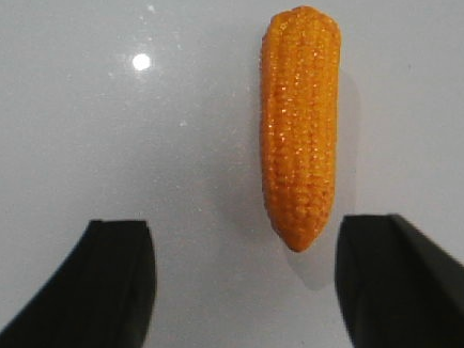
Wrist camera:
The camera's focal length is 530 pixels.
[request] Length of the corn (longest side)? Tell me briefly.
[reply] The longest measurement of the corn is around 5.2 inches.
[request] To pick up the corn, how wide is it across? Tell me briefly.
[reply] To grasp the corn, the gripper must open about 1.6 inches.
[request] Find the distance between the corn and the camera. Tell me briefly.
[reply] The depth of the corn is 10.4 inches.
